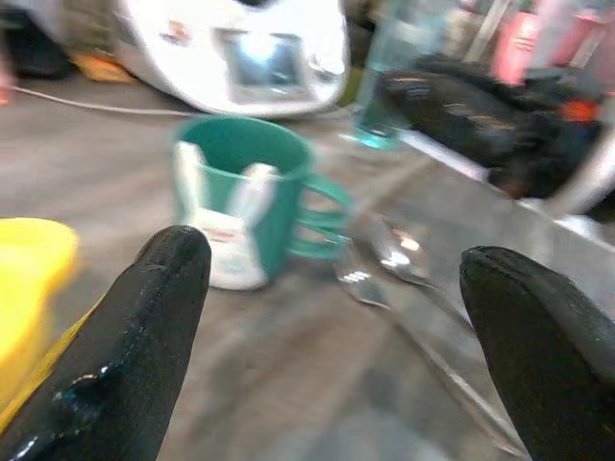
Give the range difference of the spoon bowl located at (x=400, y=254) relative to the teal mug located at (x=248, y=206). Round it. Don't use digits. Twelve centimetres
What's the camera depth reading for the spot at pixel (x=117, y=171)? Round it. Don't use digits. Thirty-four centimetres
Hey, which is nearer the camera, the spot at pixel (x=235, y=99) or the spot at pixel (x=533, y=312)? The spot at pixel (x=533, y=312)
